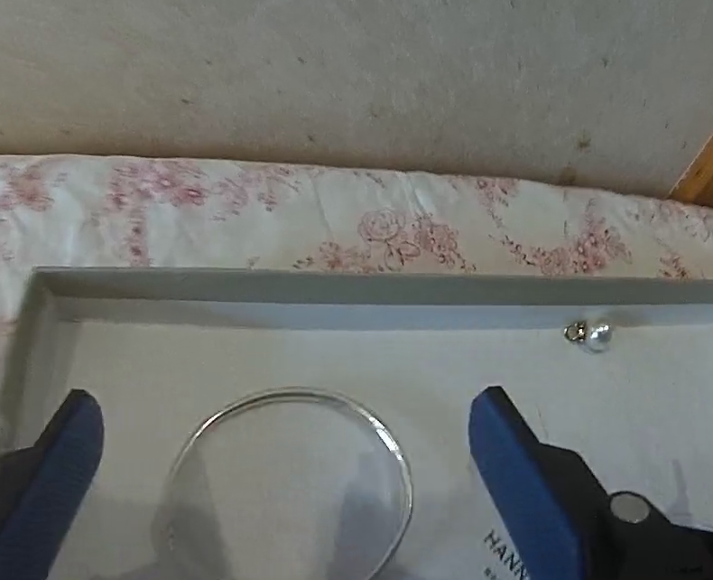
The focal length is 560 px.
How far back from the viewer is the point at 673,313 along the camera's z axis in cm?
21.0

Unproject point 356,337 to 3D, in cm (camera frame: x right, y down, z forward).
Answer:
(0.0, 1.6, 18.8)

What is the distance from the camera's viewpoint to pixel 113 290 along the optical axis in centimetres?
16.3

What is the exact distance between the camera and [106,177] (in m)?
0.208

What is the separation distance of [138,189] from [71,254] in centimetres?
3.9

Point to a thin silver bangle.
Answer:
(402, 465)

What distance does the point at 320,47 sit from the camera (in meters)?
0.205

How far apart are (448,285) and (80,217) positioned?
141mm

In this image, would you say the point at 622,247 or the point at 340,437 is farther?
the point at 622,247

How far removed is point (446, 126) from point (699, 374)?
0.161m

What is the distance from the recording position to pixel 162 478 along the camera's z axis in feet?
0.500

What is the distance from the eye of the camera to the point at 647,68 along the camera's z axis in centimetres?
22.1

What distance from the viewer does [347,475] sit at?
164 mm

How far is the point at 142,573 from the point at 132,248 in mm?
116

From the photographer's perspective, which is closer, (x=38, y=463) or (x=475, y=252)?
(x=38, y=463)

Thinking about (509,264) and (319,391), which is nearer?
(319,391)

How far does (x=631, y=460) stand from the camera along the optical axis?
18.3 cm

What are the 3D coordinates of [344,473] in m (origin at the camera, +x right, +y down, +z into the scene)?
(-0.003, 0.056, 0.164)

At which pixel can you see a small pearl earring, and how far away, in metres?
(594,337), 0.199 metres
